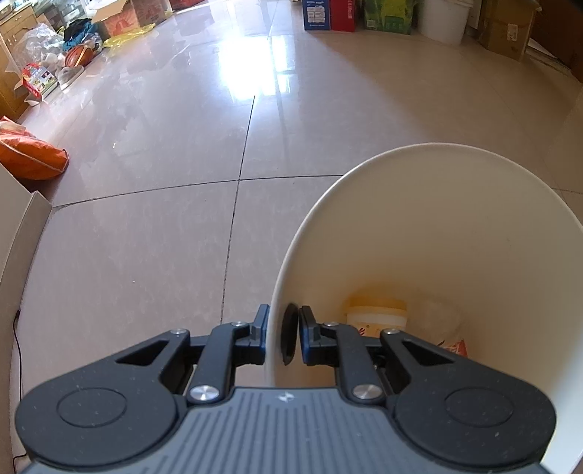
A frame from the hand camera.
> How far is the spot at 487,128 from the spot at 266,84, in mm? Number only.
589
> Give me the depth of the spot at 116,256. Report lengths in mm. Number only.
440
> what is distance of the spot at 180,276 to the camera
Report lengths in mm. Number only.
408
> Between the spot at 269,82 and the spot at 487,128, what's closest to the camera?
spot at 487,128
